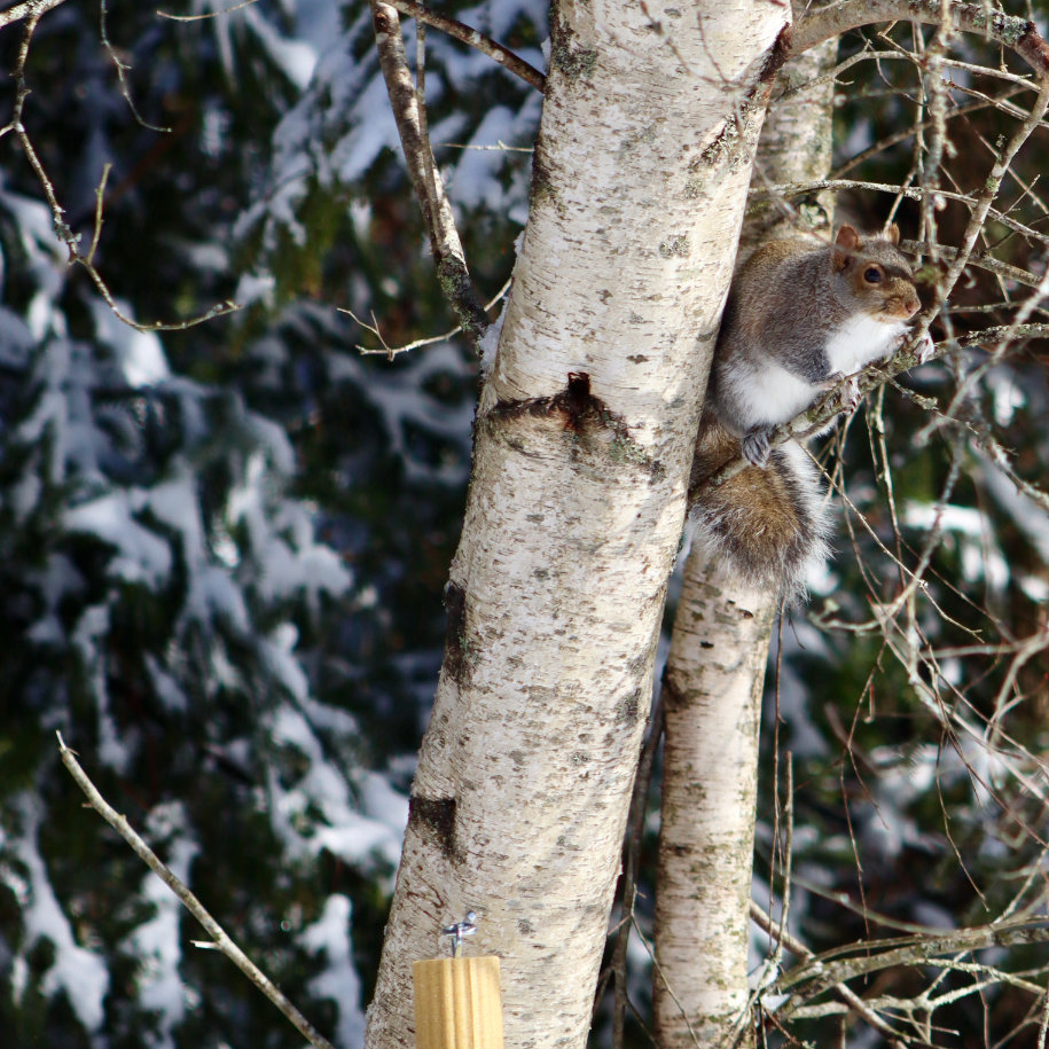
I'm about to grab the grey squirrel. How wide is it?
=> 12 cm
How much distance separates the camera from the grey squirrel?
=> 149 cm
